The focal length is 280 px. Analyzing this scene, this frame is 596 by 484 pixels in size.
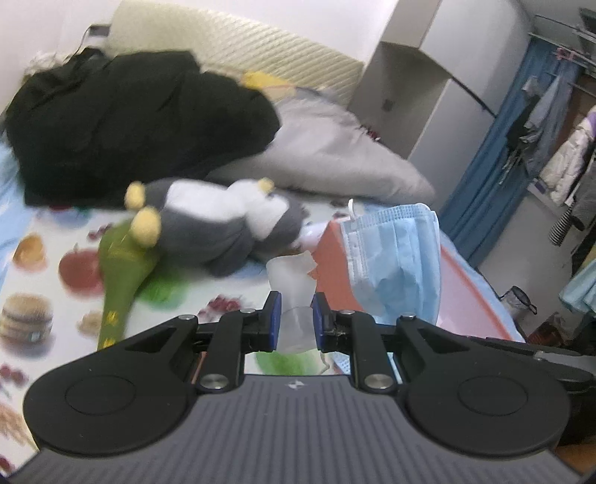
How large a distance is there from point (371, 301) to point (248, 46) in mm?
1853

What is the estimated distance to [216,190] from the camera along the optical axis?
45.3cm

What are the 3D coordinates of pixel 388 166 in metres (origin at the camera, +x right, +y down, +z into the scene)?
(0.387, -0.285, 1.113)

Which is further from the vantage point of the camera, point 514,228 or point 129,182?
point 514,228

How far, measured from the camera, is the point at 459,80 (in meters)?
1.518

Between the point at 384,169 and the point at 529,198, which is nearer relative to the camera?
the point at 384,169

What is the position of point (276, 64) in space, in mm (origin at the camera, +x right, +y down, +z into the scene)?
(-134, -1133, 1617)

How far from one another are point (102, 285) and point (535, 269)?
253.7cm

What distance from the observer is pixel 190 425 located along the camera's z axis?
1.71 inches

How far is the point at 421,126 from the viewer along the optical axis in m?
1.783

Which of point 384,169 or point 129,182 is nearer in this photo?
point 129,182

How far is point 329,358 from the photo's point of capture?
0.390 meters

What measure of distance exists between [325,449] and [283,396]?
0.060 feet

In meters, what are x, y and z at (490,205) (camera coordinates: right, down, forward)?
(1.616, -0.233, 1.918)

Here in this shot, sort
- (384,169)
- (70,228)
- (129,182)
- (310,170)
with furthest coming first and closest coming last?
1. (384,169)
2. (310,170)
3. (129,182)
4. (70,228)

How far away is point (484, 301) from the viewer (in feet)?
1.474

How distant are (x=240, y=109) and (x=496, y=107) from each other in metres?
2.316

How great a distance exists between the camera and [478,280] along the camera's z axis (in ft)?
2.594

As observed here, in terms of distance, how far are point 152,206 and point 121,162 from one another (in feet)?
0.447

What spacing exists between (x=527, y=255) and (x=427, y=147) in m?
1.235

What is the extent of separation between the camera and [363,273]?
0.214 metres

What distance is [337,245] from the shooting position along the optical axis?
44.1 cm

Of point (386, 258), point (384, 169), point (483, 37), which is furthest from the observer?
point (483, 37)
